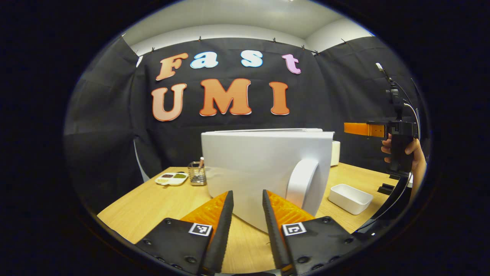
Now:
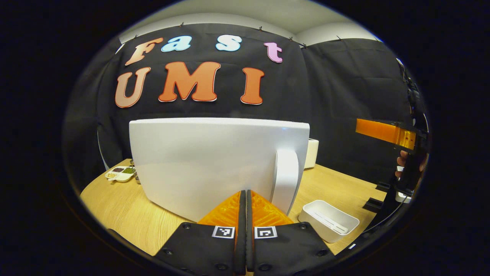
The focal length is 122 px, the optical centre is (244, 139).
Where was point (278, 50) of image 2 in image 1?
[295, 61]
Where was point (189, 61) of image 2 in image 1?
[221, 78]
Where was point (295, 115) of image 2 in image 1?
[319, 121]
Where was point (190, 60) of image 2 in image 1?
[222, 77]
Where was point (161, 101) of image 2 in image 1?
[202, 115]
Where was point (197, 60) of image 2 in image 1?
[228, 77]
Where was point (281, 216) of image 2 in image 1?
on the gripper
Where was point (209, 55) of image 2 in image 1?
[238, 72]
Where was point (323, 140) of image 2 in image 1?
[344, 140]
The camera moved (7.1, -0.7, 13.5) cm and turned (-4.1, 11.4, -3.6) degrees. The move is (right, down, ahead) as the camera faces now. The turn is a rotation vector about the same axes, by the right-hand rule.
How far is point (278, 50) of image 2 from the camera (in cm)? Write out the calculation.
Same point in image 1: (295, 61)
Lens distortion: too large to triangulate
Estimated depth ~ 73.5 cm
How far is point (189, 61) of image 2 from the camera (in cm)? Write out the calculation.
Same point in image 1: (221, 78)
Lens distortion: too large to triangulate
Estimated depth ~ 58.4 cm
